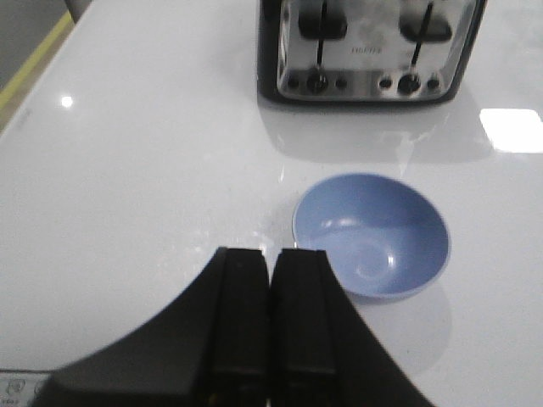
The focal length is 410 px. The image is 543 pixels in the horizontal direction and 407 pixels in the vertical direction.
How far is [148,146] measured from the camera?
528 mm

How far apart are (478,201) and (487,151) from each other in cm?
9.0

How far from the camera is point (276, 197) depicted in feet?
1.537

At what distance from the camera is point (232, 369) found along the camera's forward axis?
7.2 cm

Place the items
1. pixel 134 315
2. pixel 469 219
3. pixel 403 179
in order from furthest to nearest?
pixel 403 179
pixel 469 219
pixel 134 315

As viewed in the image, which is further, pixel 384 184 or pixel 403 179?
pixel 403 179

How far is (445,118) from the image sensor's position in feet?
1.847

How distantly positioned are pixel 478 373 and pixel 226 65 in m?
0.525

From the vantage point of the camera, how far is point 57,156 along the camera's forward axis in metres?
0.517

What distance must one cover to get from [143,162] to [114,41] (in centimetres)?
31.6

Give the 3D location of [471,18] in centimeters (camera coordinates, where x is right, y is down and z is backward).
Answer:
(21.9, -18.3, -46.1)

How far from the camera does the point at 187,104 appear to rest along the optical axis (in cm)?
58.7

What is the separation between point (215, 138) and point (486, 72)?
0.427m

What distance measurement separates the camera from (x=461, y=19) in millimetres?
463

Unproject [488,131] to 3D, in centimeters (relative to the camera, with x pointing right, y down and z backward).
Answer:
(27.9, -6.8, -54.2)

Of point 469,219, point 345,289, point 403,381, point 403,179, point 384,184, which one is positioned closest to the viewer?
point 403,381

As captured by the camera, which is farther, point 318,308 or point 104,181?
point 104,181

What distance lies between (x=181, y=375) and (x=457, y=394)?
336 millimetres

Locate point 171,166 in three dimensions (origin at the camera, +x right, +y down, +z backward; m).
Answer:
(-0.121, -0.022, -0.503)

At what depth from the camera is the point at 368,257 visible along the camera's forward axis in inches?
16.12

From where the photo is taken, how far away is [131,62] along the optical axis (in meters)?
0.666

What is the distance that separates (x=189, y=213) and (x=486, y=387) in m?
0.314
